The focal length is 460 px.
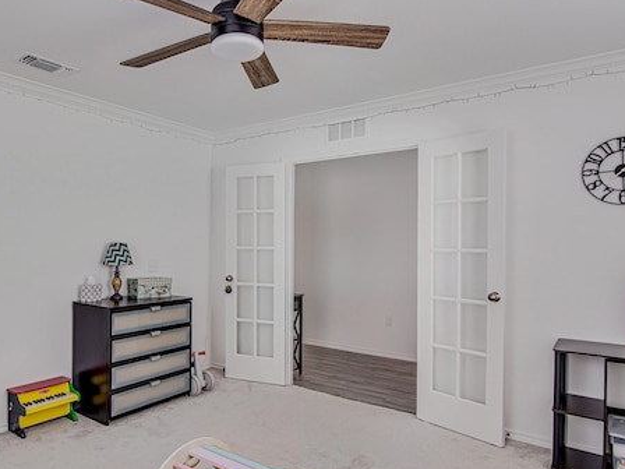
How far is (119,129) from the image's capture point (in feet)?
12.8

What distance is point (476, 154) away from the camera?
3.45 m

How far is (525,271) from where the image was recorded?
3.34m

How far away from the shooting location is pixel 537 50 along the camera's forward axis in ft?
9.88

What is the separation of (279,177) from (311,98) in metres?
0.87

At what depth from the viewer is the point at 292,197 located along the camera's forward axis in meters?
4.41

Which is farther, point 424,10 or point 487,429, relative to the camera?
point 487,429

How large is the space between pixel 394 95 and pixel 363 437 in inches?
102

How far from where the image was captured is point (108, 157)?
149 inches

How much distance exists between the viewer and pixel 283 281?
437 centimetres

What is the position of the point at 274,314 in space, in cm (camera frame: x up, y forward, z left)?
(-77, 439, 38)

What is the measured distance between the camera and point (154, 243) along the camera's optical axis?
421 cm

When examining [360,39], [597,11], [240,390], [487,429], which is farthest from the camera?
[240,390]

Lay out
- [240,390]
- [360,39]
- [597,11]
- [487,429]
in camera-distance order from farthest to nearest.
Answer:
[240,390] > [487,429] > [597,11] > [360,39]

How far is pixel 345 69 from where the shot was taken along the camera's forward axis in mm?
3182

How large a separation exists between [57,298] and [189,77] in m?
1.96

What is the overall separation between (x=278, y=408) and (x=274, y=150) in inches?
94.0

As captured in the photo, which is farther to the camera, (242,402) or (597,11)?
(242,402)

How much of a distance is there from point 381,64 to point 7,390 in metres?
3.42

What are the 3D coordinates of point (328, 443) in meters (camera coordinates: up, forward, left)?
(-1.41, 3.11, -0.10)

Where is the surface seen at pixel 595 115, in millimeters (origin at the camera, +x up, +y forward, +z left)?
(752, 3169, -1768)

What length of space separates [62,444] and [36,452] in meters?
0.16

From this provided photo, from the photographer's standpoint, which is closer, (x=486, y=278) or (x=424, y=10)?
(x=424, y=10)
